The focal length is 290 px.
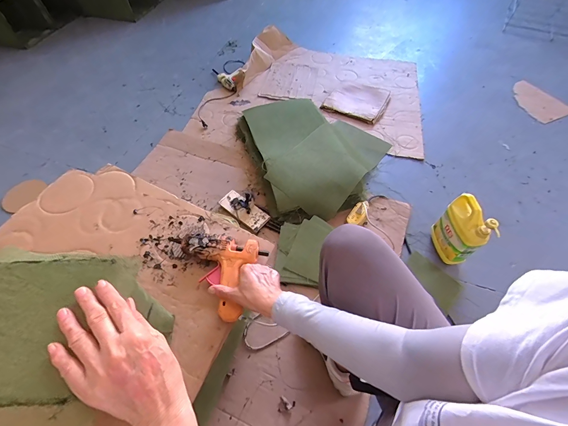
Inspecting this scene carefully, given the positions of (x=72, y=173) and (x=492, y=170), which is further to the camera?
(x=492, y=170)

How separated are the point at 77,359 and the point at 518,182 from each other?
1.437 metres

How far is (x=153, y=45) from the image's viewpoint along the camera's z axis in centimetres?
172.1

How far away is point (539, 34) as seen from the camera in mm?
1676

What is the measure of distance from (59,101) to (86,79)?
0.687 feet

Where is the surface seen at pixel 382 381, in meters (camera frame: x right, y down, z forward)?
(0.126, 0.216, 0.368)

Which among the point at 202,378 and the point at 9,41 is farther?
the point at 9,41

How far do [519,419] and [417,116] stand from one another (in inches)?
54.30

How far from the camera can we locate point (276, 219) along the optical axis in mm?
1030

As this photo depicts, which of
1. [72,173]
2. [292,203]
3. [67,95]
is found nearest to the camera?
[72,173]

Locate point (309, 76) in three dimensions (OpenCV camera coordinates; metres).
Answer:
(0.137, -0.744, 1.542)

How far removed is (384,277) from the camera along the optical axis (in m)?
0.453

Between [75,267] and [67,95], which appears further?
[67,95]

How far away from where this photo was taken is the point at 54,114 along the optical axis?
4.543 ft

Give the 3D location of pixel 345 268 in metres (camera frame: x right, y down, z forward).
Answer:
(0.099, 0.088, 0.458)

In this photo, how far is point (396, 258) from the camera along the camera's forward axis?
492 mm

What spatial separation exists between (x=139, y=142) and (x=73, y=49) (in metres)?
1.059

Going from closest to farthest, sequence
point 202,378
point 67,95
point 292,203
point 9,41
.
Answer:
1. point 202,378
2. point 292,203
3. point 67,95
4. point 9,41

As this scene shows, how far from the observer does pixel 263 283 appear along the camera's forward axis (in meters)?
0.503

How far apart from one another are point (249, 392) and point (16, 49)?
2.440 m

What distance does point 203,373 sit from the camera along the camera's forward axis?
501 mm

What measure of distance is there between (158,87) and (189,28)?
2.052 feet

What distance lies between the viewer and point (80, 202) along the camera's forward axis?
670mm
